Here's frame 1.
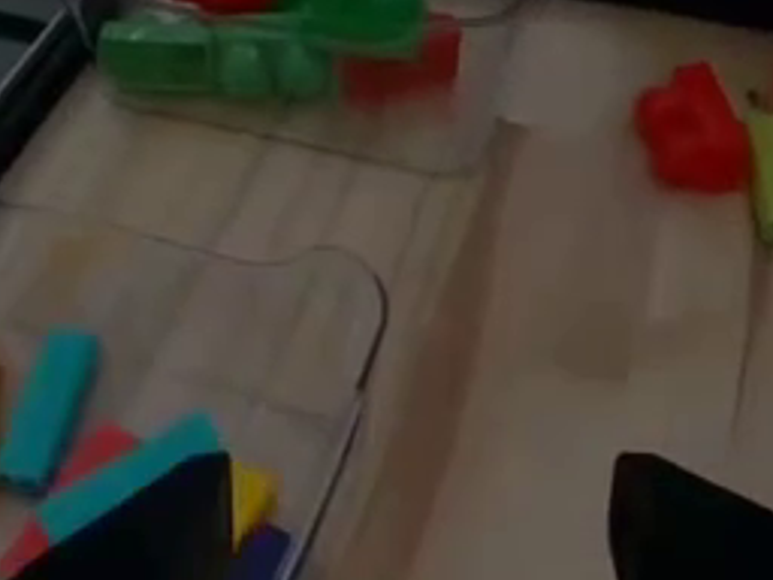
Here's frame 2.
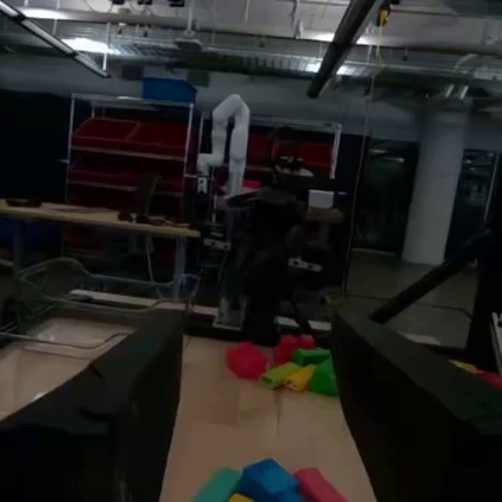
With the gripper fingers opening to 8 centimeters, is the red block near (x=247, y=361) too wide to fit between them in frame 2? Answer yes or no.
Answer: No
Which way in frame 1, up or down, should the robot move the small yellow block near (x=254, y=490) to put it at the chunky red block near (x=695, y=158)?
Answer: Up
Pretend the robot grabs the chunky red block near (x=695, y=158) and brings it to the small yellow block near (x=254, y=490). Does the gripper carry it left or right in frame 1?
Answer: Left
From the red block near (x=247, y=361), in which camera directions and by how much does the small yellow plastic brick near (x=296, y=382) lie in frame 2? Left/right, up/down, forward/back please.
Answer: Right 7 centimeters, down 2 centimeters, back 2 centimeters
